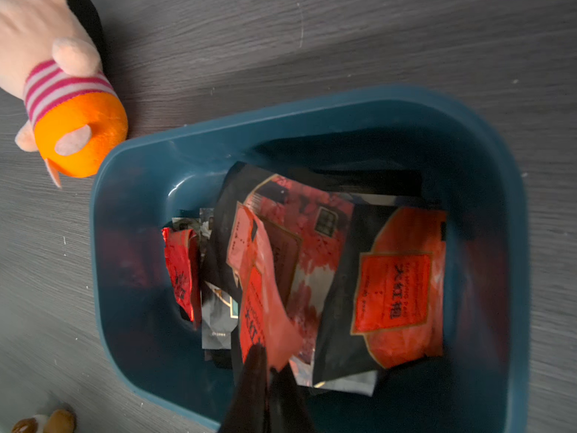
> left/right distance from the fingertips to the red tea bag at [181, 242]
About 0.069 m left, I think.
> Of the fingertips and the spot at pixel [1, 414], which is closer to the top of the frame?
The fingertips are closer to the top edge than the spot at pixel [1, 414].
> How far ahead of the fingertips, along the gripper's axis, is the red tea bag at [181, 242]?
The red tea bag at [181, 242] is 0.089 m ahead.
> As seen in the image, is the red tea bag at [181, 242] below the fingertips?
No.
